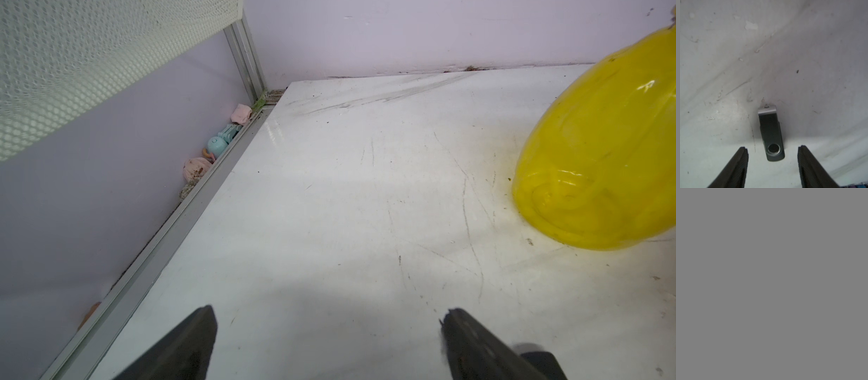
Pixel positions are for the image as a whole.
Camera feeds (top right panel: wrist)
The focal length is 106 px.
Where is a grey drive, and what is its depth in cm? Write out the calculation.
Pixel: (771, 130)
Edges: (765, 104), (776, 161)
Apparent span = √((776 − 765)² + (161 − 104)²) = 58 px
Real span ≈ 5.6 cm
Distance from the camera = focal length × real span ÷ apparent span = 106 × 5.6 ÷ 58 = 10.2 cm
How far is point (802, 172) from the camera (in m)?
0.092
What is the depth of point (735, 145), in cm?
11.4
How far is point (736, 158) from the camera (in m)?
0.079
